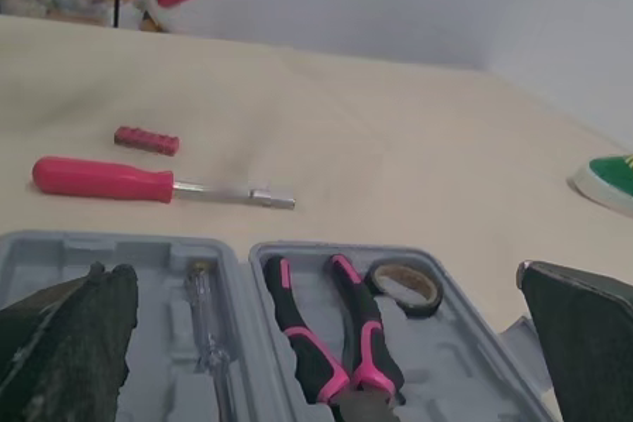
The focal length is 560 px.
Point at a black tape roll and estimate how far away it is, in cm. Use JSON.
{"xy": [403, 281], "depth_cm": 32.3}
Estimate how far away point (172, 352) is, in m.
0.240
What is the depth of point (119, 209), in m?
0.348
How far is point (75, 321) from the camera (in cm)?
7.2
